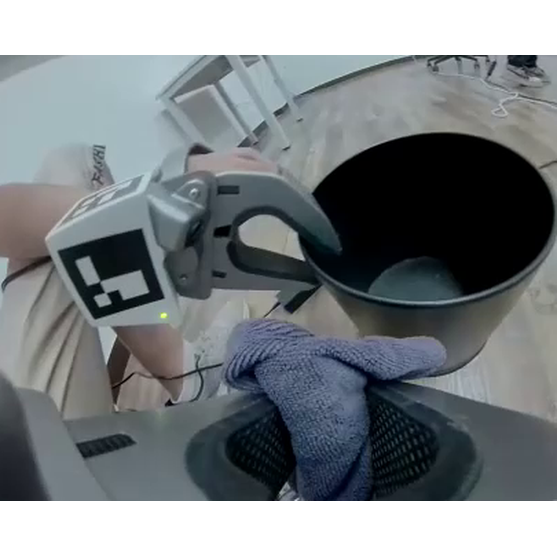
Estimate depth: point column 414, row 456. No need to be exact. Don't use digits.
Fifty-two millimetres.

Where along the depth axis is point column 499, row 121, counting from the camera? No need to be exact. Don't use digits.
Three hundred eighty-six millimetres.

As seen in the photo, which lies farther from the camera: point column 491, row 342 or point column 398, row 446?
Point column 491, row 342.

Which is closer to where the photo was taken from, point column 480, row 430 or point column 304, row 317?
Point column 480, row 430.

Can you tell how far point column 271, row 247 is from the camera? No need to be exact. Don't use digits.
Six hundred eighty-four millimetres.

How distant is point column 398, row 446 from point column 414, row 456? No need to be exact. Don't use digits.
Thirteen millimetres.

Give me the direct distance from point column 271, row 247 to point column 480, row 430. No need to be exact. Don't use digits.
Six hundred seventy millimetres.

